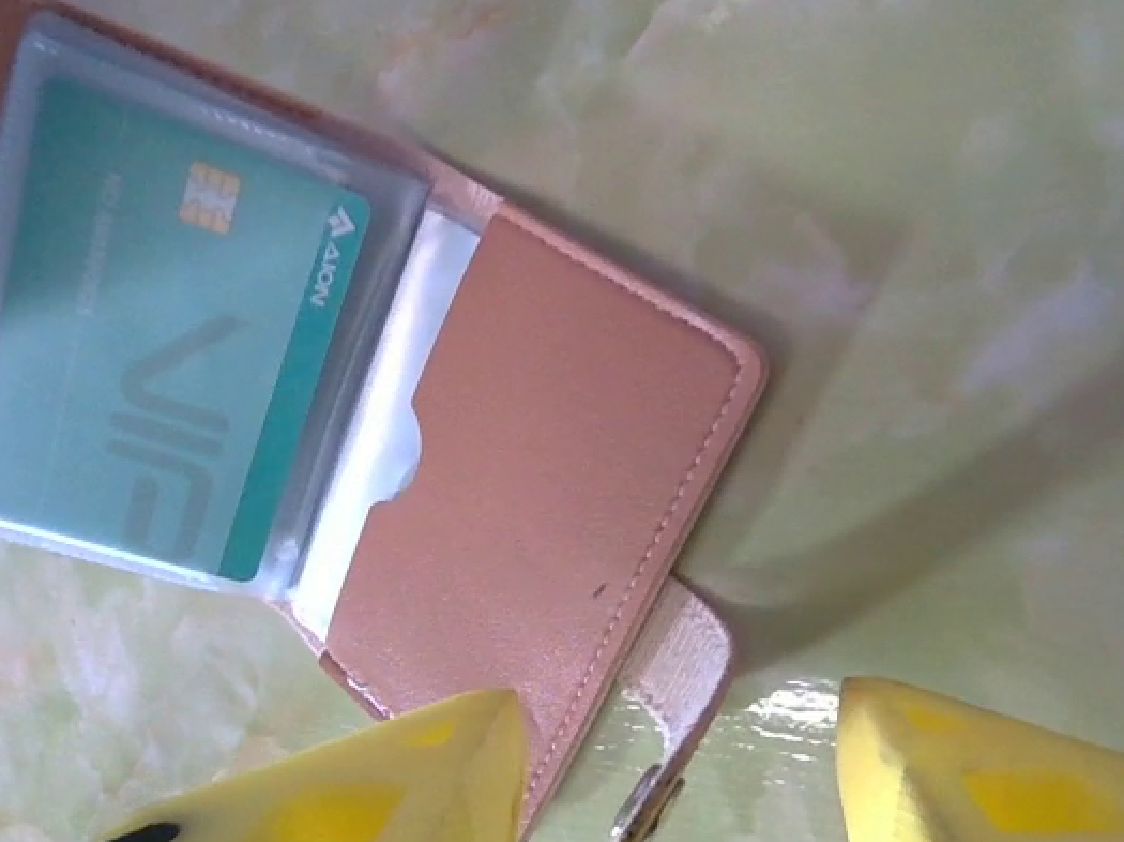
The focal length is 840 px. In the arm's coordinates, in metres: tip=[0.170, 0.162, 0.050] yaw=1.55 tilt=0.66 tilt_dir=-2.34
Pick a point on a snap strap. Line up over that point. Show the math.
Snap strap: pixel (679, 684)
Where the gripper would land: (808, 629)
Offset right in the picture ≈ -0.023 m
Offset up in the picture ≈ -0.011 m
Picture right, in the arm's axes = (cos(yaw), sin(yaw)) = (cos(1.55), sin(1.55)) = (0.021, 1.000)
Picture up, in the arm's axes = (-sin(yaw), cos(yaw)) = (-1.000, 0.021)
Move = offset right × picture right + offset up × picture up = -0.023 × (0.021, 1.000) + (-0.011) × (-1.000, 0.021) = (0.011, -0.023) m
New position = tip + move = (0.170, 0.162) + (0.011, -0.023) = (0.181, 0.139) m
Distance to move = √(0.011² + (-0.023)²) = 0.025 m
Lined up before the move (within 0.02 m)? 0.025 ≥ 0.02, so no
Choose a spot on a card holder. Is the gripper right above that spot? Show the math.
Card holder: pixel (583, 448)
Where the gripper would land: (808, 629)
Offset right in the picture ≈ -0.040 m
Offset up in the picture ≈ 0.027 m
Picture right, in the arm's axes = (cos(yaw), sin(yaw)) = (cos(1.55), sin(1.55)) = (0.021, 1.000)
Picture up, in the arm's axes = (-sin(yaw), cos(yaw)) = (-1.000, 0.021)
Move = offset right × picture right + offset up × picture up = -0.040 × (0.021, 1.000) + 0.027 × (-1.000, 0.021) = (-0.028, -0.039) m
New position = tip + move = (0.170, 0.162) + (-0.028, -0.039) = (0.142, 0.123) m
Distance to move = √((-0.028)² + (-0.039)²) = 0.048 m
Lined up (within 0.02 m)? 0.048 ≥ 0.02, so no
